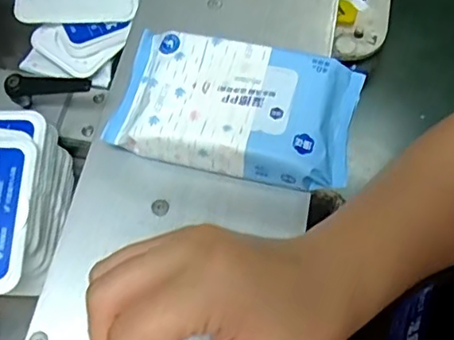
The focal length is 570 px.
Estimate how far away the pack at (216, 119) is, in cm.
45.3
